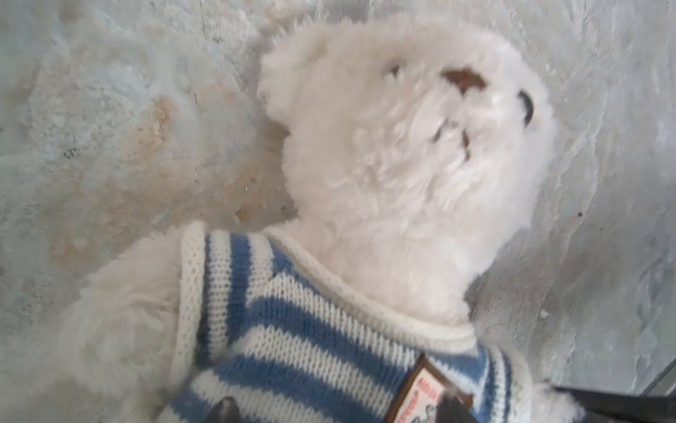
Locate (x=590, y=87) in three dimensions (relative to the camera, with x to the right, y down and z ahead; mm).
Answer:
(191, -87, 262)

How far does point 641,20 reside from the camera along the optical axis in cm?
28.1

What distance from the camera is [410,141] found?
119 mm

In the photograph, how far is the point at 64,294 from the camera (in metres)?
0.161

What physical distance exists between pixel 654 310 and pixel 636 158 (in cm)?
11.4

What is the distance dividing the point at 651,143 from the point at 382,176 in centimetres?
28.8

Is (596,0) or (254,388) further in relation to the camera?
(596,0)

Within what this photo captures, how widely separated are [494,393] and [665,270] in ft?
0.828

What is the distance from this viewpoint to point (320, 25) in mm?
199

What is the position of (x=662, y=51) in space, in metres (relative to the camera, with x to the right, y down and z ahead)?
(0.269, -0.124, 0.287)

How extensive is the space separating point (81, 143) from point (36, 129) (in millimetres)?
19

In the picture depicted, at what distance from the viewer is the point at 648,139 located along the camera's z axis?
278mm

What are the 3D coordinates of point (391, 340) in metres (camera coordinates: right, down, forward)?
(0.018, 0.041, 0.115)

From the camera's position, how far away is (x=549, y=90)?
0.251m

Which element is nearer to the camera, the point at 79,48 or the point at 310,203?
the point at 310,203

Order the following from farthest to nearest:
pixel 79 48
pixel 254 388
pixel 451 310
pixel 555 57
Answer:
1. pixel 555 57
2. pixel 79 48
3. pixel 451 310
4. pixel 254 388

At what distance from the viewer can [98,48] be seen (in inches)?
6.68

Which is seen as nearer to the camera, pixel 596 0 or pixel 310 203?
pixel 310 203

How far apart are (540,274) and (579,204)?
0.197 ft

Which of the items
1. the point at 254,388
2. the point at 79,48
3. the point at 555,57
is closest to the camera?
the point at 254,388

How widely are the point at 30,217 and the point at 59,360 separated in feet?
0.210

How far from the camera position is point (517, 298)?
0.236 meters

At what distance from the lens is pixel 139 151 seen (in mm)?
173
